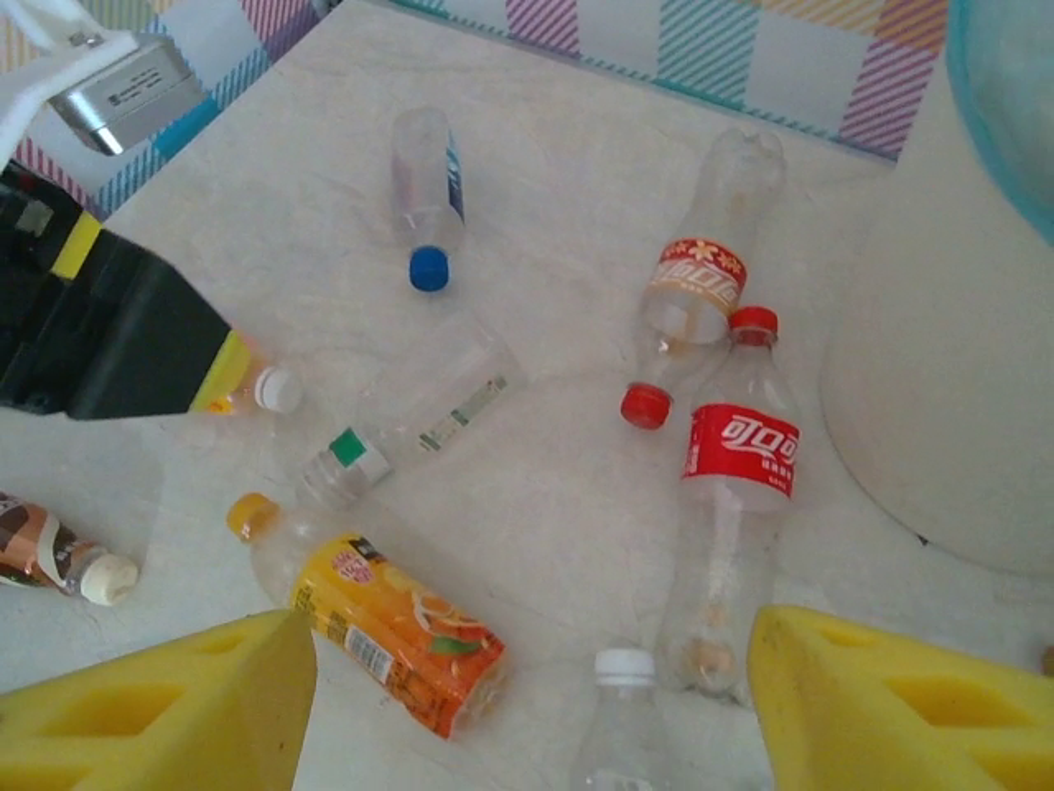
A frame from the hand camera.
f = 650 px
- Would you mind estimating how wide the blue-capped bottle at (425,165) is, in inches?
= 2.1
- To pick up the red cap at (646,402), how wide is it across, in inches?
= 1.2
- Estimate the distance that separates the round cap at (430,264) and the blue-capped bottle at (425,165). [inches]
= 3.7
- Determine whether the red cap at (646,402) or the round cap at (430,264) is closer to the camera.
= red cap
